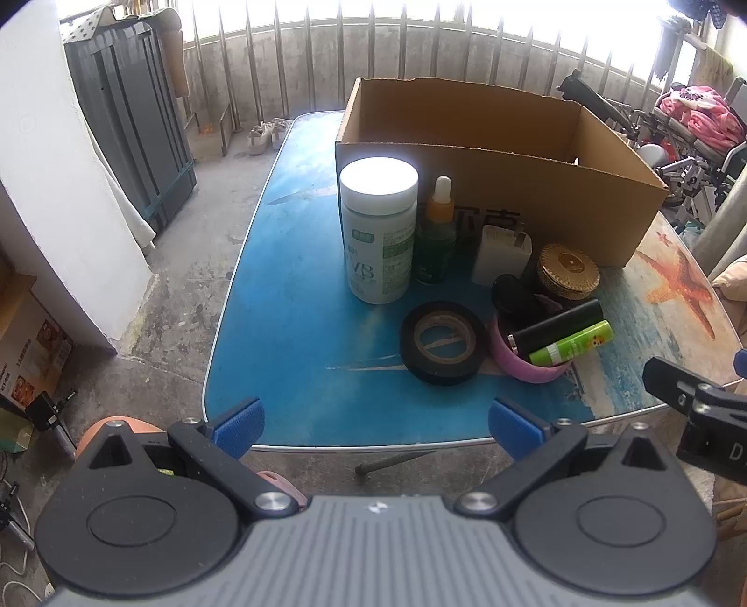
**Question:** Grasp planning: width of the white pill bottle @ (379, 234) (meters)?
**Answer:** 0.051 meters

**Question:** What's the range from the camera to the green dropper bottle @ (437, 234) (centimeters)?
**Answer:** 26.0 centimeters

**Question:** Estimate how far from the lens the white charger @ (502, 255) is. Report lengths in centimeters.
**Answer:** 27.0 centimeters

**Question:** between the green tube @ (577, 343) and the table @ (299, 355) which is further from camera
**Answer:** The table

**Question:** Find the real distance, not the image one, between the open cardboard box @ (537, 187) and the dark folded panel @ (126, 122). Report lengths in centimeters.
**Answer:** 115.7 centimeters

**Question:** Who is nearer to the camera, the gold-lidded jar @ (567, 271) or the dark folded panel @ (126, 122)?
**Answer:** The gold-lidded jar

